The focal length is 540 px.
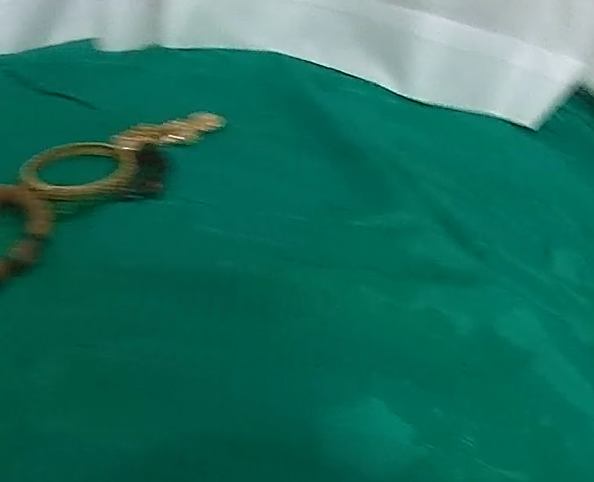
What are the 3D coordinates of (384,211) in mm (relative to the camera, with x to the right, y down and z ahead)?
(50, -18, 304)

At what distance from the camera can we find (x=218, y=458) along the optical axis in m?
0.163

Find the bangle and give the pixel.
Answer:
(80, 172)

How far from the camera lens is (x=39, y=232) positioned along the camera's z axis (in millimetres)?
243

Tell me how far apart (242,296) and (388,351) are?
6.7 cm

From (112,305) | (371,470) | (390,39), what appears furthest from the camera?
(390,39)

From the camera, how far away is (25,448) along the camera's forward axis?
0.150m

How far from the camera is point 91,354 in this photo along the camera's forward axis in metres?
0.190

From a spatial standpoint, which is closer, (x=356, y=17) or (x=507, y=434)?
(x=507, y=434)

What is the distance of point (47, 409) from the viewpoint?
6.51 inches

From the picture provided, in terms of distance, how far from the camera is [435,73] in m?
0.503

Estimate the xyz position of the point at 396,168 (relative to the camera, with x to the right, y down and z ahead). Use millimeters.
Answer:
(66, -49, 347)

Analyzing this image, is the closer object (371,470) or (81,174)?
(371,470)

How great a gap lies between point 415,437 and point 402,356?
0.040m

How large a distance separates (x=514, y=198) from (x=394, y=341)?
19.7 centimetres

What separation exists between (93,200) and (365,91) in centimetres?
30.9

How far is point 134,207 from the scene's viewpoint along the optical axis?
0.919 ft

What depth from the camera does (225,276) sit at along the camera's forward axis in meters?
0.240
